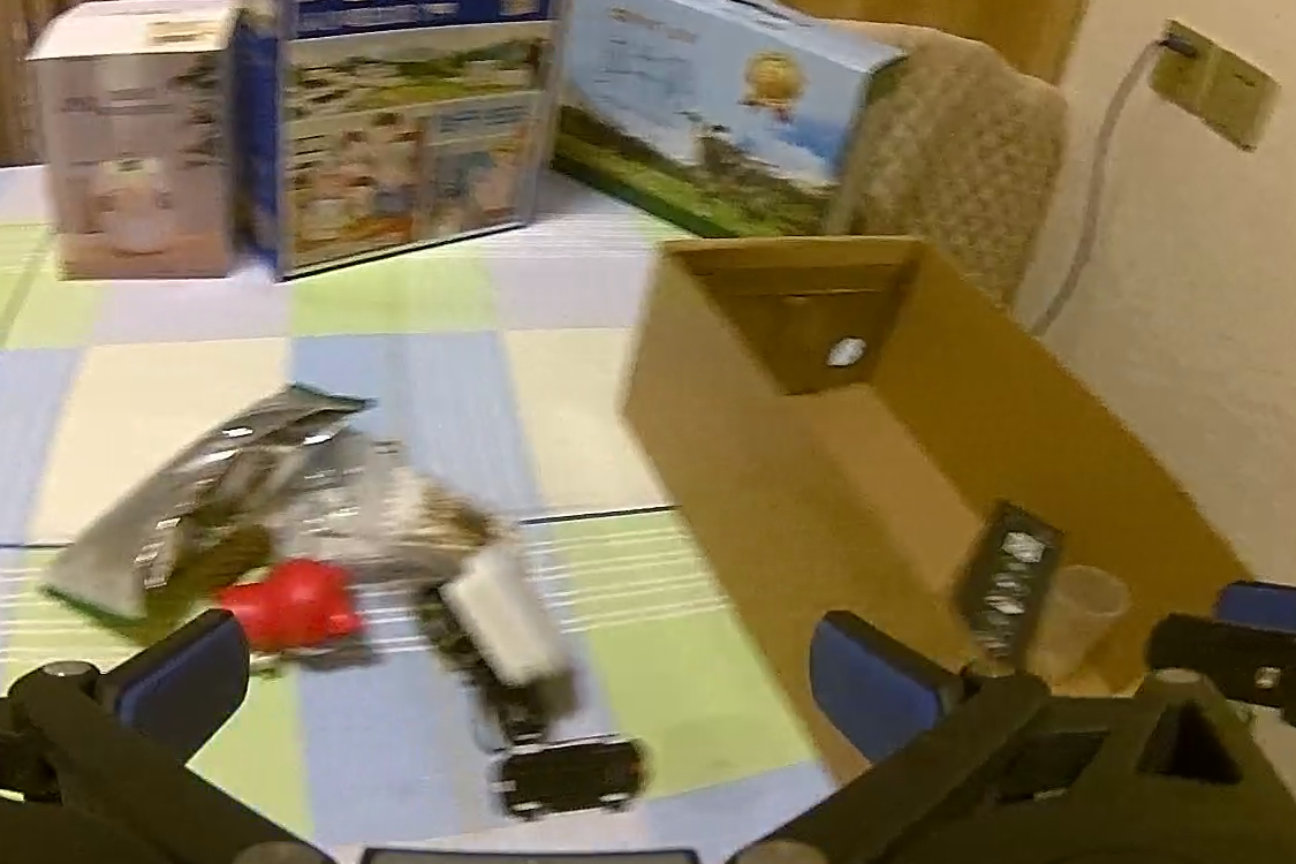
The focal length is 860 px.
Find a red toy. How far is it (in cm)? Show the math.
Location: (296, 608)
Endpoints: (275, 566), (305, 652)
Apparent size = √((305 - 275)² + (652 - 566)²) = 91 px
Physical size ≈ 4.2 cm
Distance = focal length · physical size / apparent size = 860 · 4.2 / 91 = 39.7 cm
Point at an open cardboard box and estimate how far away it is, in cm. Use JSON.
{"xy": [936, 418], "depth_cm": 55.9}
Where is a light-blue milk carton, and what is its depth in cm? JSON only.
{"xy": [717, 107], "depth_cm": 68.2}
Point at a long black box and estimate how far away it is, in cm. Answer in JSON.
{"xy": [1010, 568], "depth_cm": 38.1}
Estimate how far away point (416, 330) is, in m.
0.60
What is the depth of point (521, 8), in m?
0.58
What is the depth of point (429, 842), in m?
0.33
